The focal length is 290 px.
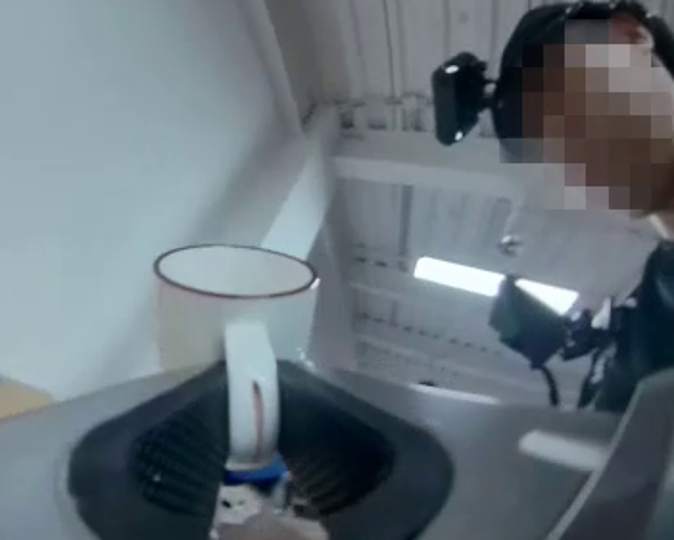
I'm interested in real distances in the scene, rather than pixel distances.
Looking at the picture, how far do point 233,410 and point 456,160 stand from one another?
204.1cm

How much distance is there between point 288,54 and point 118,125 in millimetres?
1073

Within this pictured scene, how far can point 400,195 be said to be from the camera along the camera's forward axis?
2415 millimetres

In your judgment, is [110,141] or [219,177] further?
[219,177]

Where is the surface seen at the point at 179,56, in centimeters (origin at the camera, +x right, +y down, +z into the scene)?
(-55.3, -82.0, 80.1)

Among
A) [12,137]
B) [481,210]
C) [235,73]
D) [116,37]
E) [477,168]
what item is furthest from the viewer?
[481,210]

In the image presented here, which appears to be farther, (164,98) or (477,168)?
(477,168)

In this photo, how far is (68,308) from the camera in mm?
681

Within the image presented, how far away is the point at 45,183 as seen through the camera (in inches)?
20.11

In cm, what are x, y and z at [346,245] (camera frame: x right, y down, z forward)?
(10.8, -26.8, 321.8)

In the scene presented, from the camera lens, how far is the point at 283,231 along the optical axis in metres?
1.498

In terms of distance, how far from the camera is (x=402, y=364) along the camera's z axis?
488.9 cm

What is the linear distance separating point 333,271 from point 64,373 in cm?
272.9

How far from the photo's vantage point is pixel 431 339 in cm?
412.8

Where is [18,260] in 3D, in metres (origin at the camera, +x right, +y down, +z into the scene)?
(-0.867, 0.014, 0.491)

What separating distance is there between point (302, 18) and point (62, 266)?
5.913 ft

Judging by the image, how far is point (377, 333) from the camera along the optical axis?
4431 mm

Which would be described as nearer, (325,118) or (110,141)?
(110,141)

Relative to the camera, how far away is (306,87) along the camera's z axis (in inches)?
62.97

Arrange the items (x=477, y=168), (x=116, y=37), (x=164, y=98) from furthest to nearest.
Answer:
(x=477, y=168) → (x=164, y=98) → (x=116, y=37)

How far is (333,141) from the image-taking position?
192.0 cm

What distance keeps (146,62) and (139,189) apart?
47.3cm

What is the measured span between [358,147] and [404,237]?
115.3cm
